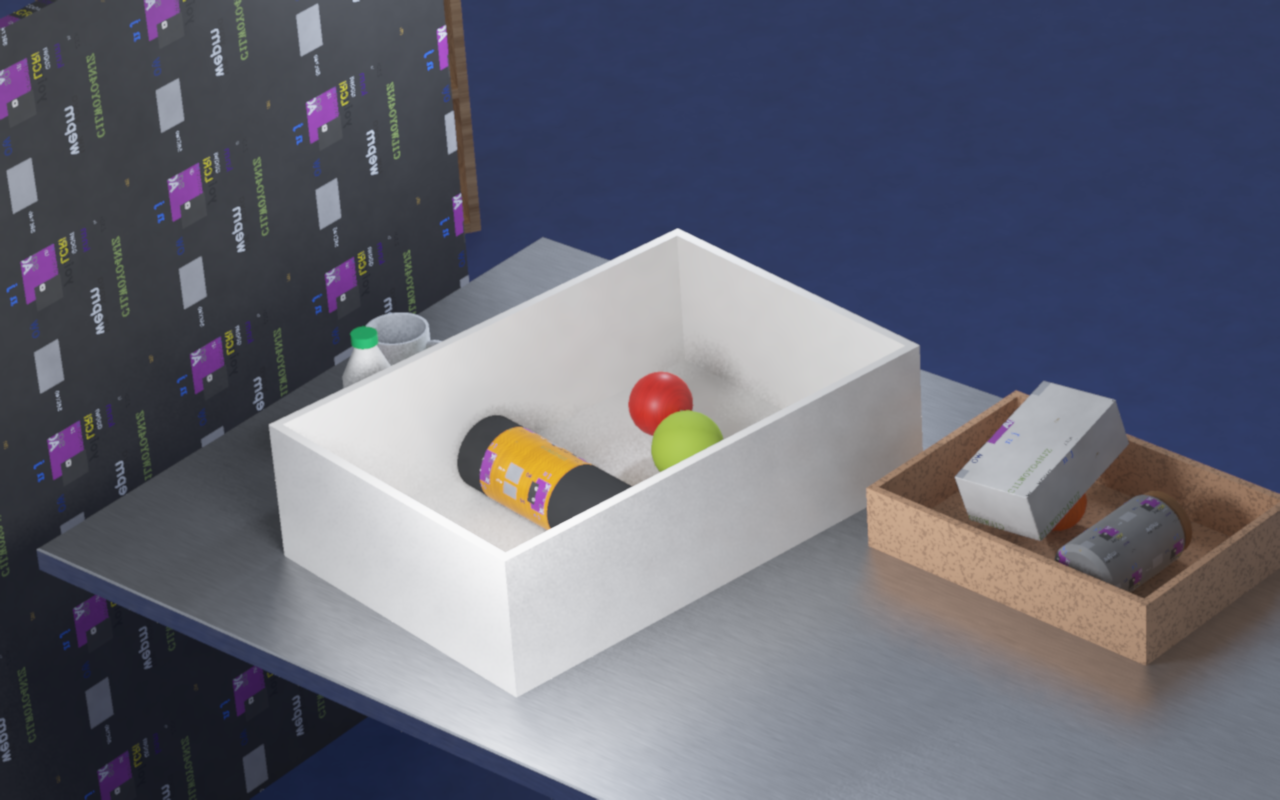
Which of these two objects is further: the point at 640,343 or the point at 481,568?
the point at 640,343

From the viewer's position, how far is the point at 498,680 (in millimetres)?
4624

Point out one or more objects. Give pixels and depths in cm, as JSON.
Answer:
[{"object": "jar", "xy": [1131, 542], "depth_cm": 465.7}, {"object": "box", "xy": [1042, 460], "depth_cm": 471.8}]

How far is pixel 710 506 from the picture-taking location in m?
4.710

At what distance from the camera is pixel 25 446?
16.635 ft

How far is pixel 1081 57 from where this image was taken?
7.245m

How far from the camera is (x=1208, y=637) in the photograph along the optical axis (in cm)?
462.7

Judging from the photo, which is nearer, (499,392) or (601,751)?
(601,751)

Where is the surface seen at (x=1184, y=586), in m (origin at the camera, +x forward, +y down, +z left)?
(4.597, 0.195, -0.570)

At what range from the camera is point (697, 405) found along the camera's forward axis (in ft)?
16.716

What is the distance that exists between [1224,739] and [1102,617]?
21.1cm

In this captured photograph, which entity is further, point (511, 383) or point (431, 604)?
point (511, 383)

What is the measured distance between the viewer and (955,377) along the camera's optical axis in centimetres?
638.0

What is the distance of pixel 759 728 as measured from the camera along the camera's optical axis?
453.4 centimetres

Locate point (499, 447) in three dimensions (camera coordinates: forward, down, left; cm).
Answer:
(488.3, 5.3, 15.6)

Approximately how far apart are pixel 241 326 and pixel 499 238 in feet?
5.100

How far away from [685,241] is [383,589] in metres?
0.623

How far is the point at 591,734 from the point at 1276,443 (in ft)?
6.244
